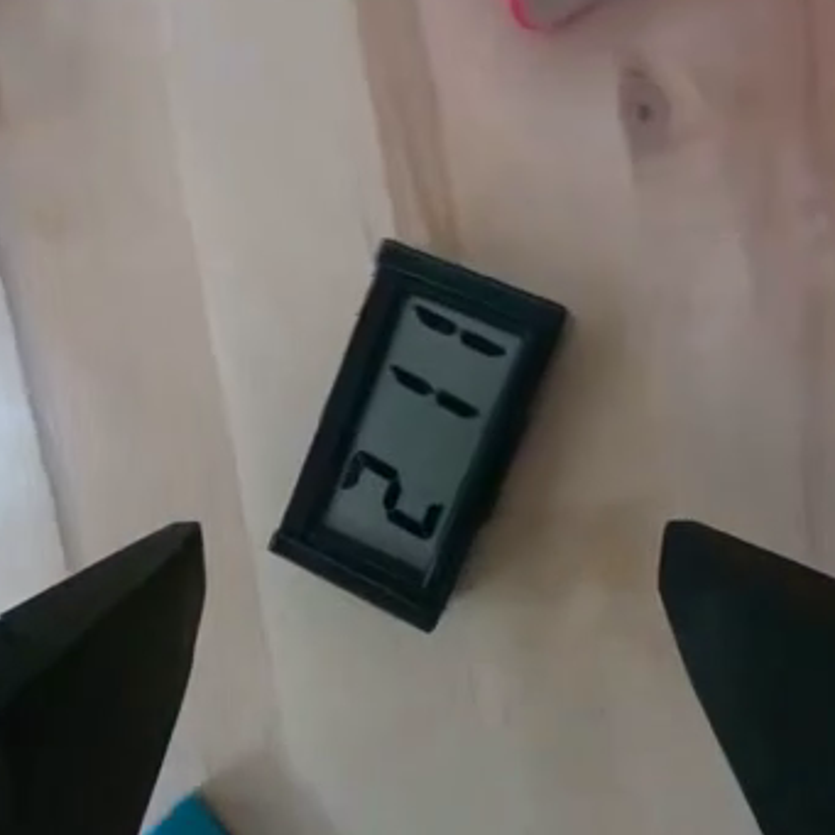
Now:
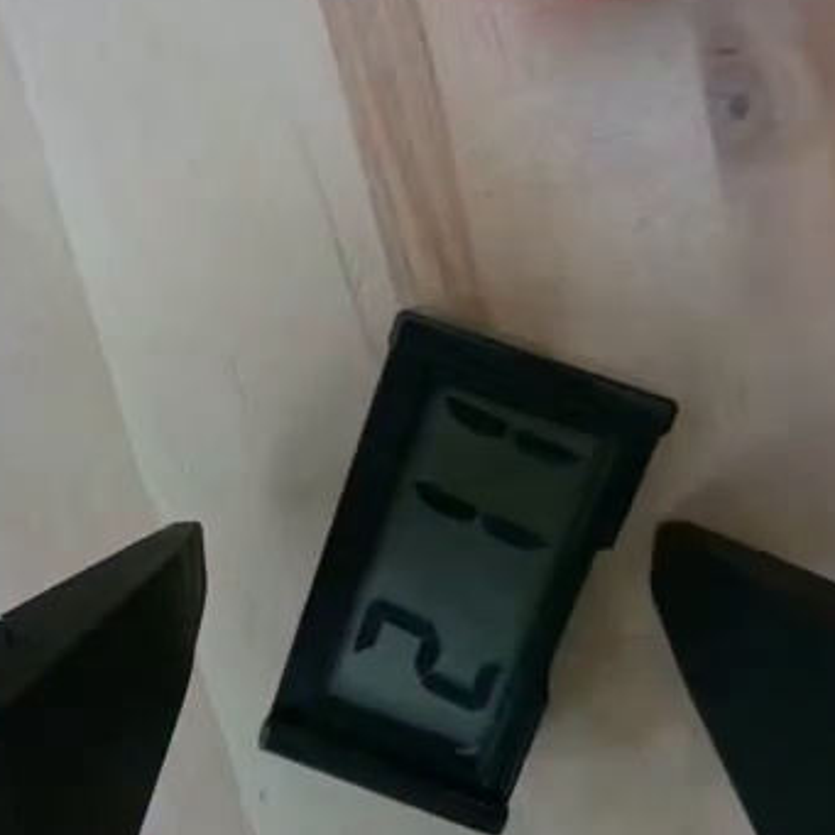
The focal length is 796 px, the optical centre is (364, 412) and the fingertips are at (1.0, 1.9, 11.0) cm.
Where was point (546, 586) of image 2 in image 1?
[478, 446]
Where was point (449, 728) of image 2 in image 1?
[404, 553]
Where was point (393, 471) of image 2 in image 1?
[377, 356]
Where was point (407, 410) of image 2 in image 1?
[387, 311]
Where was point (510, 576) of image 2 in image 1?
[453, 437]
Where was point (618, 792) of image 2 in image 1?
[544, 635]
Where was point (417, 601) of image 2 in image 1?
[387, 453]
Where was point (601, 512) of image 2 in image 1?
[517, 391]
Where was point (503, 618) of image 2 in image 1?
[446, 469]
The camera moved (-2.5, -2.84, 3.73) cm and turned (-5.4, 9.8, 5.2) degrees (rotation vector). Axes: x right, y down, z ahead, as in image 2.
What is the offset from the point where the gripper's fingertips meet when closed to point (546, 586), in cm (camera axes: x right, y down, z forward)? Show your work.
Same point in image 1: (478, 446)
Lens distortion: small
With the camera's turn undone = (478, 446) rotated by (5.4, -9.8, -5.2) degrees = (340, 367)
Disparity in y = 367 - 586 = -219 px
Pixels from centre = 367 - 412 = -45 px
Depth = (focal length × move down - pixels from centre × move ahead) / disparity = (796 × (-2.84) - (-45) × 3.73) / (-219) = (-2260.64 - (-167.85)) / (-219) = -2092.79 / (-219) = 9.6 cm
Right of the camera = (x - centre x) × depth / focal length = (546 - 364) × 9.6 / 796 = 2.2 cm
Down from the camera = (y - centre y) × depth / focal length = (586 - 412) × 9.6 / 796 = 2.1 cm
Offset = (right, down, depth) - fingertips = (2.2, 2.1, 9.6) - (1.0, 1.9, 11.0) = (1.2, 0.2, -1.4) cm
Is that point where the fingertips would close? yes
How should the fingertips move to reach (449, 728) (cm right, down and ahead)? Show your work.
Same point in image 1: (404, 553)
Lens distortion: small
With the camera's turn undone = (404, 553) rotated by (5.4, -9.8, -5.2) degrees = (277, 479)
Disparity in y = 479 - 728 = -249 px
Pixels from centre = 479 - 412 = 67 px
Depth = (focal length × move down - pixels from centre × move ahead) / disparity = (796 × (-2.84) - 67 × 3.73) / (-249) = (-2260.64 - 249.91) / (-249) = -2510.55 / (-249) = 10.1 cm
Right of the camera = (x - centre x) × depth / focal length = (449 - 364) × 10.1 / 796 = 1.1 cm
Down from the camera = (y - centre y) × depth / focal length = (728 - 412) × 10.1 / 796 = 4.0 cm
Offset = (right, down, depth) - fingertips = (1.1, 4.0, 10.1) - (1.0, 1.9, 11.0) = (0.1, 2.1, -0.9) cm
Is that point where the fingertips would close? maybe
